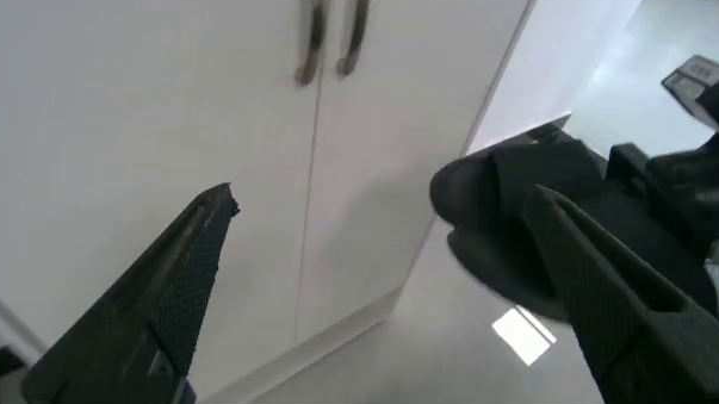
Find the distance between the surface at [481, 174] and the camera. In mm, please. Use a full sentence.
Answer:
The distance from the camera to the surface at [481, 174] is 338 millimeters.
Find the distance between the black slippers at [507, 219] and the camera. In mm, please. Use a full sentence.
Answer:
The distance from the camera to the black slippers at [507, 219] is 309 millimeters.
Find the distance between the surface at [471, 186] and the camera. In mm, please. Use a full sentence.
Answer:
The distance from the camera to the surface at [471, 186] is 334 millimeters.
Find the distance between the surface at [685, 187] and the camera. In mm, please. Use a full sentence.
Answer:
The distance from the camera to the surface at [685, 187] is 284 millimeters.
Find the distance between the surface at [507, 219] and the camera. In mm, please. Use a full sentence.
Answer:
The distance from the camera to the surface at [507, 219] is 309 millimeters.
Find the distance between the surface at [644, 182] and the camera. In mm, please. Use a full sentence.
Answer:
The distance from the camera to the surface at [644, 182] is 304 millimeters.
